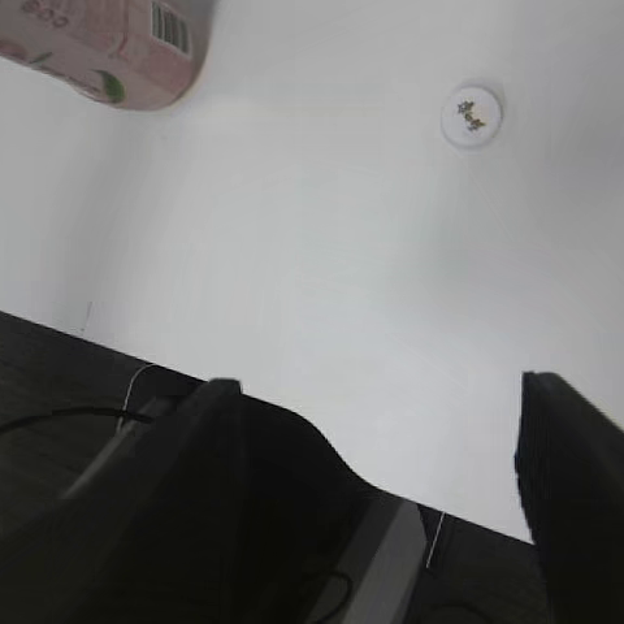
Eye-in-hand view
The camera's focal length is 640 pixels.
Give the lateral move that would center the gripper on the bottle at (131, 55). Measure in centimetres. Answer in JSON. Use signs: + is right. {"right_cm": -10.7}
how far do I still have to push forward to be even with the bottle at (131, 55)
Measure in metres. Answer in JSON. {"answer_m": 0.208}
